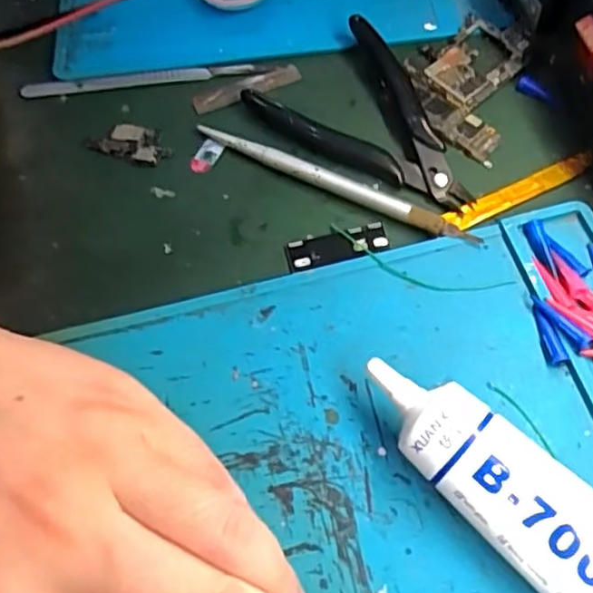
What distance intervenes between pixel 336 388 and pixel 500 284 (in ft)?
0.268

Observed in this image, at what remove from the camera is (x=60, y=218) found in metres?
0.310

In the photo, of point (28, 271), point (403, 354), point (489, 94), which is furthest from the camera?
point (489, 94)

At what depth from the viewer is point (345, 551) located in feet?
0.762

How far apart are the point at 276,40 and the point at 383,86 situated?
0.066 meters

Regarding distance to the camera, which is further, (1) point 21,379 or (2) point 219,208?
(2) point 219,208

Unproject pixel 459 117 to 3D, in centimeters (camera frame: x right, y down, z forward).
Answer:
(8.0, -8.8, 31.9)

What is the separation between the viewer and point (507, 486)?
0.214 meters

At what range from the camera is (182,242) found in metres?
0.299

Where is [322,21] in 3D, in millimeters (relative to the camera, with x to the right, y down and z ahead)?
(15, -151, 355)

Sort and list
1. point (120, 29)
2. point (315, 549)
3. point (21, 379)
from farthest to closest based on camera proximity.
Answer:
1. point (120, 29)
2. point (315, 549)
3. point (21, 379)

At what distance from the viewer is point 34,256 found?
300 mm

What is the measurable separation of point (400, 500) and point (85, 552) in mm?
111

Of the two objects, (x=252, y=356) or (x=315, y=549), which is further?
(x=252, y=356)

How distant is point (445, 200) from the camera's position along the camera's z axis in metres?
0.297

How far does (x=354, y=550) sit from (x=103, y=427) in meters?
0.098

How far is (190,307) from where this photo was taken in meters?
0.280

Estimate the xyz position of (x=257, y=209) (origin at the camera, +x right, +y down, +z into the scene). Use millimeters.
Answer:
(-17, -41, 304)

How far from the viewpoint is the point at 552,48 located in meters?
0.313

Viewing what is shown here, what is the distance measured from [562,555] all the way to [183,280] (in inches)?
6.87

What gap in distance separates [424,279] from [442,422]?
0.076 meters

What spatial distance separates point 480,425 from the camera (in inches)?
8.73

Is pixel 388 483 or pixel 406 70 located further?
pixel 406 70
